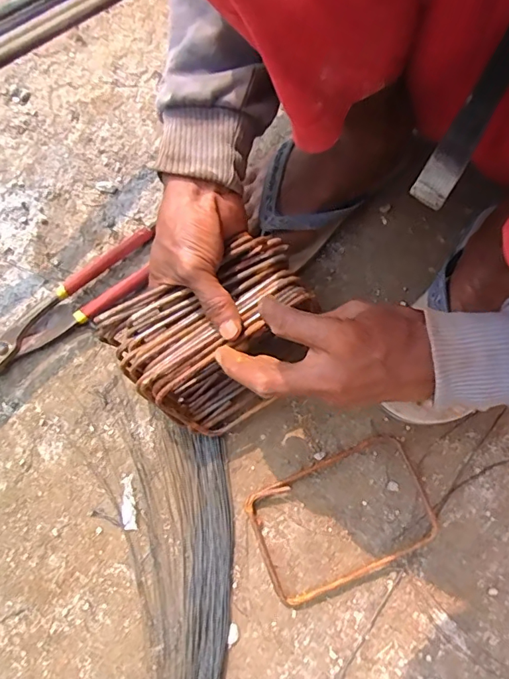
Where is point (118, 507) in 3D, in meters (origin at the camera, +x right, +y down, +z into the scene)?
(-0.121, 0.150, 0.426)

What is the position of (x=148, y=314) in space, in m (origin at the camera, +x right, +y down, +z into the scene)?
(-0.082, -0.019, 0.372)

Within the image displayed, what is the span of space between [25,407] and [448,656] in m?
0.426

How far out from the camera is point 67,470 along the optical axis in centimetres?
43.9

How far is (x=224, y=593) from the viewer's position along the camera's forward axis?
39.2 cm

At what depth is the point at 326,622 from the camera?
39.3cm

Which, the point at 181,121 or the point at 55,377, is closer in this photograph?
the point at 181,121

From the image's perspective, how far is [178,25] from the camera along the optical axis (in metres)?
0.352

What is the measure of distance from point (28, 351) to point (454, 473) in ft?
1.357

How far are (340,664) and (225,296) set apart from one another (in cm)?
30.9

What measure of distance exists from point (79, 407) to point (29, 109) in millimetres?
353

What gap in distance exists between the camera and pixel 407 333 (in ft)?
1.001

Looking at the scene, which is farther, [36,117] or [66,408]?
[36,117]

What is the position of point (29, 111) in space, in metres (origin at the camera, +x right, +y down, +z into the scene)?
(-0.257, -0.261, 0.546)

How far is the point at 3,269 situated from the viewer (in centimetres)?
49.2

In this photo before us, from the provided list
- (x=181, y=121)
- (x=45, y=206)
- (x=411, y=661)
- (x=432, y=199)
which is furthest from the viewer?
(x=45, y=206)

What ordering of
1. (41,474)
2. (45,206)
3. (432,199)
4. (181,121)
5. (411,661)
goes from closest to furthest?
(432,199), (181,121), (411,661), (41,474), (45,206)

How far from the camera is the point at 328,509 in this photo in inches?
16.39

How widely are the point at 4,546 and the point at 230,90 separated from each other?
42.2 centimetres

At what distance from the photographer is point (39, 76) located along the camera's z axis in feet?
1.818

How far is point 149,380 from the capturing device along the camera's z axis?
359mm

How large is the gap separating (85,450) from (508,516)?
38.4 cm

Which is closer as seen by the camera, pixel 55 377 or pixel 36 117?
pixel 55 377
